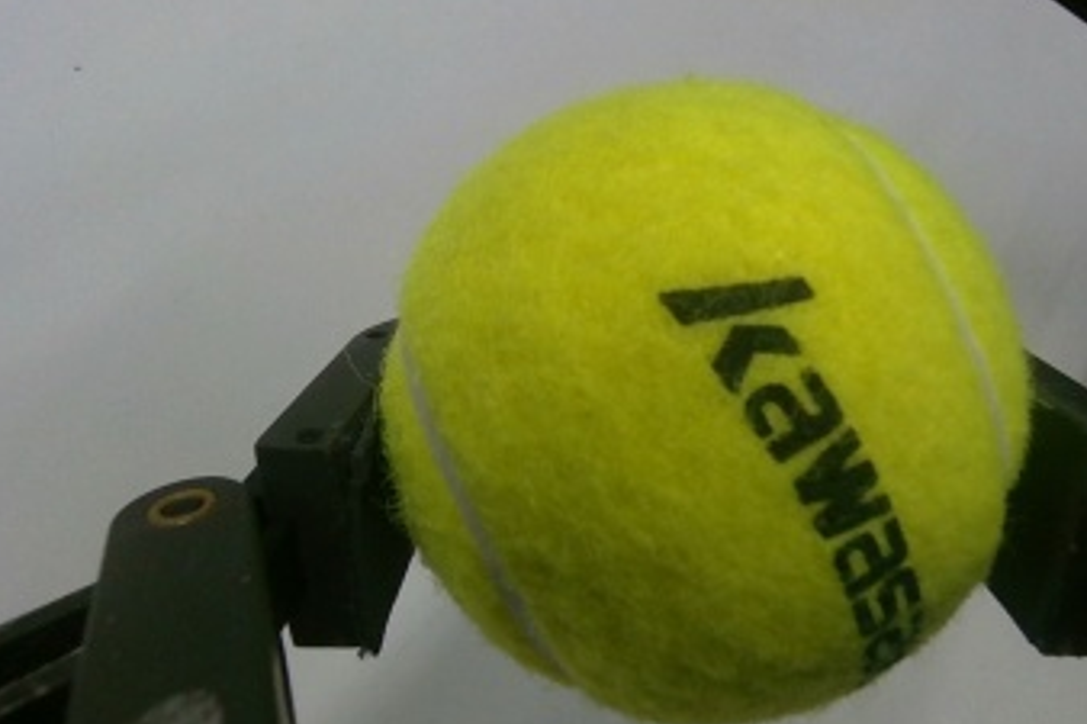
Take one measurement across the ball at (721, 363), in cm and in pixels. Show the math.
True size ≈ 4.7 cm
Edges: (582, 691), (829, 114)
Apparent size = √((829 − 582)² + (691 − 114)²) = 628 px
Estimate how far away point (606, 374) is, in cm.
4.2
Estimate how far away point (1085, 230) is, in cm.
29.4
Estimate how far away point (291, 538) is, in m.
0.073
